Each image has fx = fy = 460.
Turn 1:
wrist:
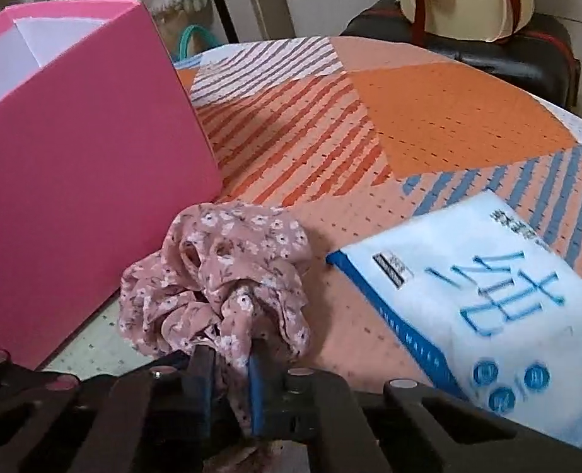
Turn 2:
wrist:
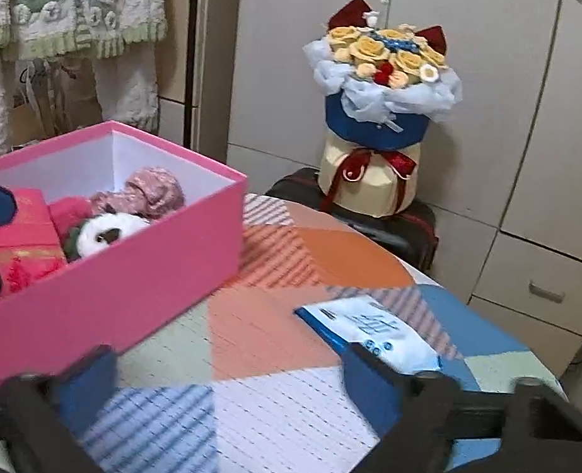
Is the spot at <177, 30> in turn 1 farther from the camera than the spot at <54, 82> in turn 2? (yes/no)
no

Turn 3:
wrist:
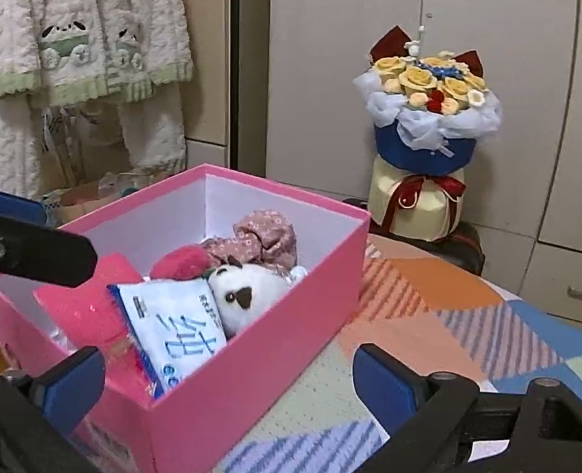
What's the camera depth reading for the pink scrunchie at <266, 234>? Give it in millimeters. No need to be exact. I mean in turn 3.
around 462 mm

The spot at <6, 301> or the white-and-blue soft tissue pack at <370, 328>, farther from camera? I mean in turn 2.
the white-and-blue soft tissue pack at <370, 328>

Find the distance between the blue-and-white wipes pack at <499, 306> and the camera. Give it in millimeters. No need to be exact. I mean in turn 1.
around 136 mm

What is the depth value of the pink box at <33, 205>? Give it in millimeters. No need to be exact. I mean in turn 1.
around 161 mm

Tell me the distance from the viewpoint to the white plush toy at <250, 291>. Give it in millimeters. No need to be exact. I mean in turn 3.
around 381 mm

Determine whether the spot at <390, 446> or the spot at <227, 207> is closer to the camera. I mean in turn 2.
the spot at <390, 446>

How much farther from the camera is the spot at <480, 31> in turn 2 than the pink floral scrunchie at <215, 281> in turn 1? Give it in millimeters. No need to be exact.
699 mm

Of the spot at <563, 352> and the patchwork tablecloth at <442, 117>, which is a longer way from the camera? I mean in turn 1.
the patchwork tablecloth at <442, 117>

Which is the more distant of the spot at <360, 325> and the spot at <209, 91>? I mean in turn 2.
the spot at <209, 91>

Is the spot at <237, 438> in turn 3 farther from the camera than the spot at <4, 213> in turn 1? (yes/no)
yes

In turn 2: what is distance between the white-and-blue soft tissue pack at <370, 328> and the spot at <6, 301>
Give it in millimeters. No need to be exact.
around 281 mm

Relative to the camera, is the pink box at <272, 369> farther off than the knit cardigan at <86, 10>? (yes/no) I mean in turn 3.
no

